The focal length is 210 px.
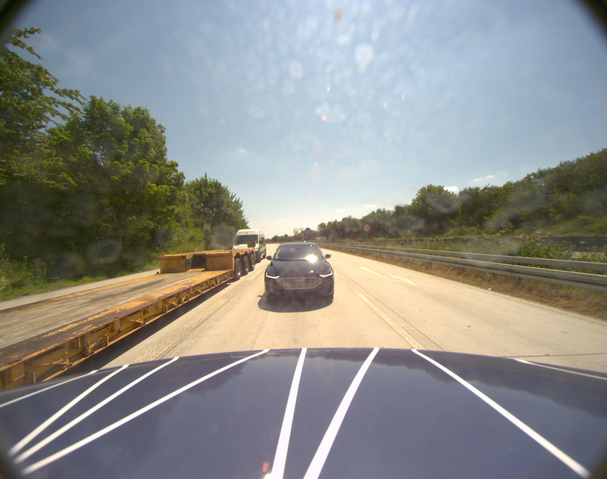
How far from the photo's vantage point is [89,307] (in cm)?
417

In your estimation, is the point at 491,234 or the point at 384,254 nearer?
the point at 384,254

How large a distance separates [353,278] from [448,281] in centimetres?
336

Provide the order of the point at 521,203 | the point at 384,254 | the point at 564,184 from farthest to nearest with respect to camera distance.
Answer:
1. the point at 521,203
2. the point at 564,184
3. the point at 384,254

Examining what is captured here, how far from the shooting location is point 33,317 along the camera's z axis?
3.73 metres

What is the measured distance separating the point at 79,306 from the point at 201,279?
275 cm

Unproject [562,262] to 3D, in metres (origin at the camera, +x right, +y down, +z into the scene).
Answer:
(6.93, 0.56, 5.73)

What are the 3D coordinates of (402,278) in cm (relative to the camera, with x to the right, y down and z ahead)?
(386, 145, 840)

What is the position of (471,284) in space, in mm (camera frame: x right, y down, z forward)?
(5382, 1373, 6858)

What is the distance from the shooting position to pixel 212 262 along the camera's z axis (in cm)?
789

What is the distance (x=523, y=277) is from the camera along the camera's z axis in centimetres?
548

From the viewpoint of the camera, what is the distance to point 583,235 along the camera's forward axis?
1591 centimetres

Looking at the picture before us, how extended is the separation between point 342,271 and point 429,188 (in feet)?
110

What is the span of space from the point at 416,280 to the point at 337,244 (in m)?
23.9

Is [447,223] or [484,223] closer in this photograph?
[484,223]

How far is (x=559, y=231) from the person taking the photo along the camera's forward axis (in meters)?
17.5

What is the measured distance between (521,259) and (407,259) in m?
5.13

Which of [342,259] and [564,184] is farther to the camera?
[564,184]

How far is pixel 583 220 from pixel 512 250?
17.9 m

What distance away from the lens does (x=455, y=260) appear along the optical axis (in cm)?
859

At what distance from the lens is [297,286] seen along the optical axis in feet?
15.5

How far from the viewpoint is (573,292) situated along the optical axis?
4397mm

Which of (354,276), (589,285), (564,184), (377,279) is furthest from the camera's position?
(564,184)
